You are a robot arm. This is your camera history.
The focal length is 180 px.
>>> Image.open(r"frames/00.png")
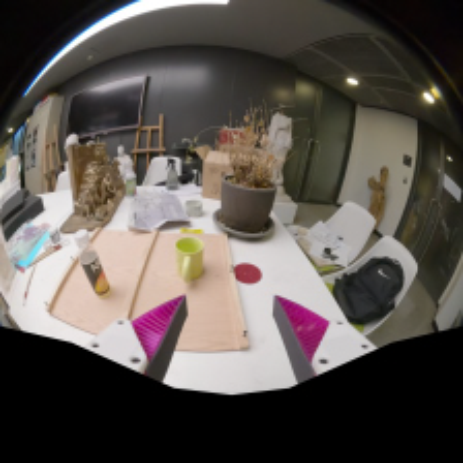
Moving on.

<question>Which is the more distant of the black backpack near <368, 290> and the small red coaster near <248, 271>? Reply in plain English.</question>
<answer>Probably the black backpack.</answer>
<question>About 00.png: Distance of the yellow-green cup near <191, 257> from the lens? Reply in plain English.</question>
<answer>Maybe 44.8 centimeters.</answer>
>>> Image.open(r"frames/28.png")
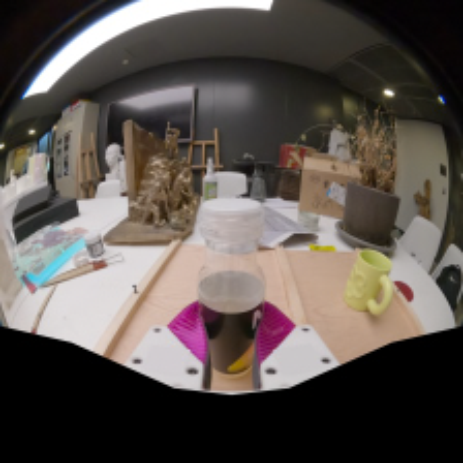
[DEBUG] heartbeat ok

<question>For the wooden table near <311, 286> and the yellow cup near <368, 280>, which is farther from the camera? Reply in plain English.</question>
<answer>The farther one is the wooden table.</answer>
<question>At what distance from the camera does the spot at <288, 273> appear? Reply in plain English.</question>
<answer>The camera is 35.2 centimeters from the spot at <288, 273>.</answer>
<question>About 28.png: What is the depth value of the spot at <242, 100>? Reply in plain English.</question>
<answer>The spot at <242, 100> sits about 203.6 centimeters away.</answer>
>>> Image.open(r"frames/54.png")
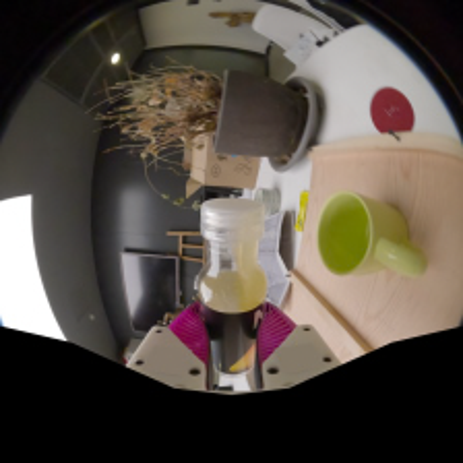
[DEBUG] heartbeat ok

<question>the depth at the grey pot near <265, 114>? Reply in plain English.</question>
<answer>Estimated at 29.0 centimeters.</answer>
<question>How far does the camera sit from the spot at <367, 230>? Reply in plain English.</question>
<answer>The depth is 18.4 centimeters.</answer>
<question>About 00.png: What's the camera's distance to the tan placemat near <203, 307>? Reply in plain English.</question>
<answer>41.9 centimeters, roughly.</answer>
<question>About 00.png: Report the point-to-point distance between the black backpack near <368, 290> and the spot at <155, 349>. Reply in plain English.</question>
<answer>99.7 centimeters or so.</answer>
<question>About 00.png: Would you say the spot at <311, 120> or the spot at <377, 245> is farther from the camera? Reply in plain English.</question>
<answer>It would be the spot at <311, 120>.</answer>
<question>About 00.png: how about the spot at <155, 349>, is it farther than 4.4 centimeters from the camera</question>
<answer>Yes</answer>
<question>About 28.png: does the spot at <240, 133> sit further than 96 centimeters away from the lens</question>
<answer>Yes</answer>
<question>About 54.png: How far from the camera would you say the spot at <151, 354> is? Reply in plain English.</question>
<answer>Approximately 6.9 centimeters.</answer>
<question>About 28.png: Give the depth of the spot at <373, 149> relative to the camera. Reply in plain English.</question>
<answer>Somewhere near 43.1 centimeters.</answer>
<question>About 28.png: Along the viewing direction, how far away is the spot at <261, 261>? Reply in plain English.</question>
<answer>Roughly 42.5 centimeters.</answer>
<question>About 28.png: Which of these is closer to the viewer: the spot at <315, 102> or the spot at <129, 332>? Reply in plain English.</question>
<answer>Pretty sure it's the spot at <129, 332>.</answer>
